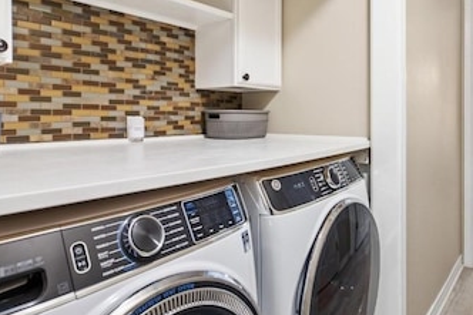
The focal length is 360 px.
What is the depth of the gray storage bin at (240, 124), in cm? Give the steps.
Edge pixels: (204, 124), (268, 124)
Physical size ≈ 30.3 cm
Apparent size = 268 - 204 = 64 px
Distance from the camera = focal length * physical size / apparent size = 360 * 30.3 / 64 = 170.4 cm
